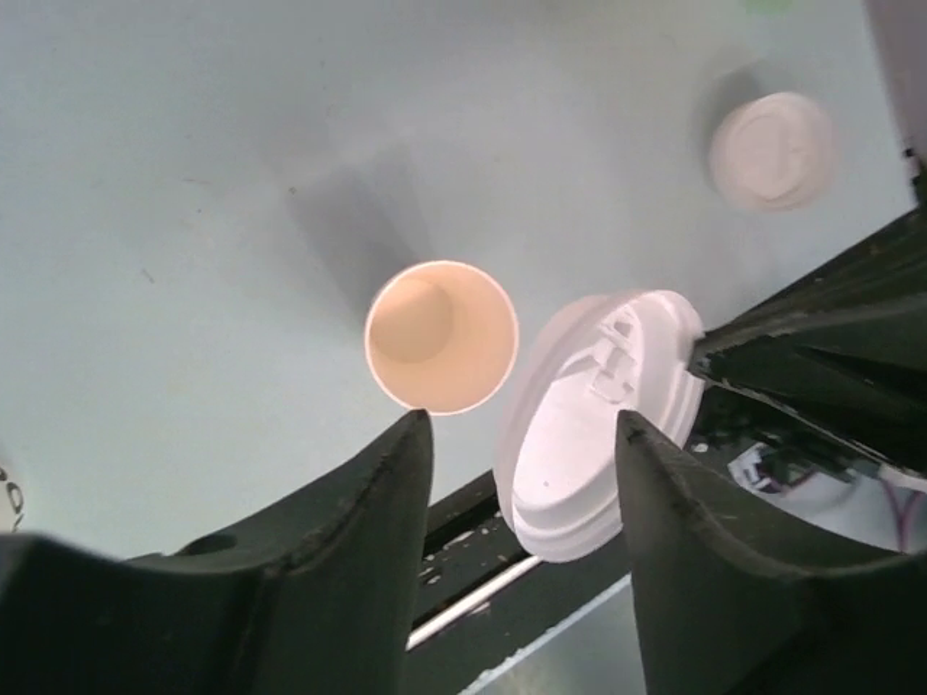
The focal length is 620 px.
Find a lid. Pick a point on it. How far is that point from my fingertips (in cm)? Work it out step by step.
Where the fingertips would meet: at (522, 424), depth: about 14.9 cm
Lid: at (604, 368), depth: about 19.8 cm
Forward = object depth - fingertip depth = 19.8 - 14.9 = 4.9 cm
Right of the fingertips: about 2.6 cm
Down from the fingertips: about -1.2 cm
Total distance = sqrt(forward^2 + right^2 + down^2) = sqrt(4.9^2 + 2.6^2 + (-1.2)^2) = 5.7 cm
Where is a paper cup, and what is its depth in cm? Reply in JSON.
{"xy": [442, 317], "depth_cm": 45.5}
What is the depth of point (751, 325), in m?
0.20
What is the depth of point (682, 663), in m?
0.08
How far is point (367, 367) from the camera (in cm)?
44.6
